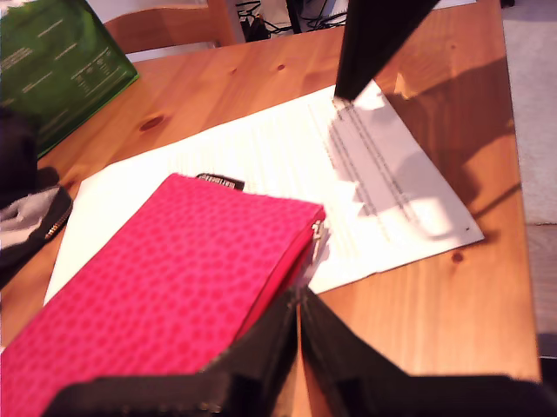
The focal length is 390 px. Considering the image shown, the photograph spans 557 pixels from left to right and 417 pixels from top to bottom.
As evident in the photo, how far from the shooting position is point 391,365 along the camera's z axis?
83 millimetres

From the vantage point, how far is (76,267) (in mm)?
313

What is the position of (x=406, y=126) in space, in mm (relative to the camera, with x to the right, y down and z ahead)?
(94, -67, 305)

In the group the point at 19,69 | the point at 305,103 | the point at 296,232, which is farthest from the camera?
the point at 19,69

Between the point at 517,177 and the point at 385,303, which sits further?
the point at 517,177

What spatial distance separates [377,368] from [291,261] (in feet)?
0.462

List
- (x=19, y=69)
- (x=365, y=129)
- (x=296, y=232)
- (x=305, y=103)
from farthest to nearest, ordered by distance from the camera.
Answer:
1. (x=19, y=69)
2. (x=305, y=103)
3. (x=365, y=129)
4. (x=296, y=232)

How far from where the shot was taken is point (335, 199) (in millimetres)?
277

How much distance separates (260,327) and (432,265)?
151mm

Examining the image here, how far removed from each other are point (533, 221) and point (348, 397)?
4.035 feet

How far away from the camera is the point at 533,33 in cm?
165.1

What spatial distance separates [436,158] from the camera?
0.274m

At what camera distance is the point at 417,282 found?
8.61 inches

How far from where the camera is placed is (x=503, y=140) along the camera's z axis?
10.47 inches

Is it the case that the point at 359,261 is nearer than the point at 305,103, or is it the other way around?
the point at 359,261

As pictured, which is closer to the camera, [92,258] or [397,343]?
[397,343]

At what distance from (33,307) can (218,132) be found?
211mm

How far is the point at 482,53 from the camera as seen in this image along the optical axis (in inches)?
13.27

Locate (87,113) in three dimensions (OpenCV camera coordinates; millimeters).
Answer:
(-242, -123, 485)

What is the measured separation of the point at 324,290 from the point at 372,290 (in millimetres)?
28

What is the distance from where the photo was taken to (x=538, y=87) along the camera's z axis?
56.32 inches

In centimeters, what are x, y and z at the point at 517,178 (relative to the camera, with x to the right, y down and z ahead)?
(14.3, -2.1, 24.3)

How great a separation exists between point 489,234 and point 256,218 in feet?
0.444
